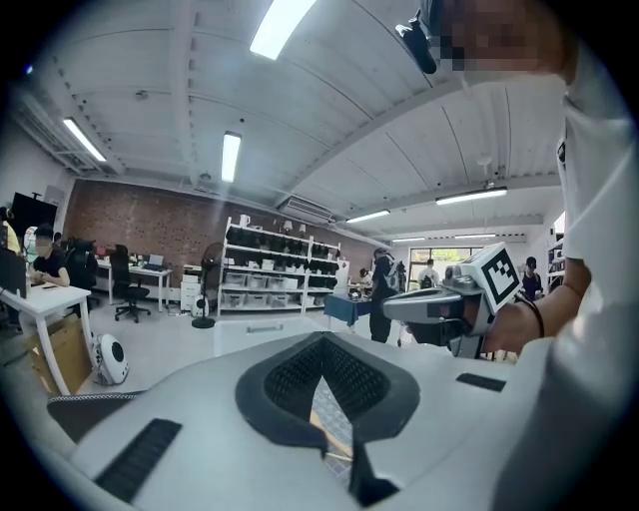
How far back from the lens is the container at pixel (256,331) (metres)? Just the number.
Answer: 0.60
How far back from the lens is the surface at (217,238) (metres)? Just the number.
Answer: 3.17
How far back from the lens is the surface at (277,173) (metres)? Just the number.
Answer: 2.65
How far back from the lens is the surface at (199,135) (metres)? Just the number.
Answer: 1.51
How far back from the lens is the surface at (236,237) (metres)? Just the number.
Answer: 2.89
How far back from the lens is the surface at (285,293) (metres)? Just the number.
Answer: 3.59
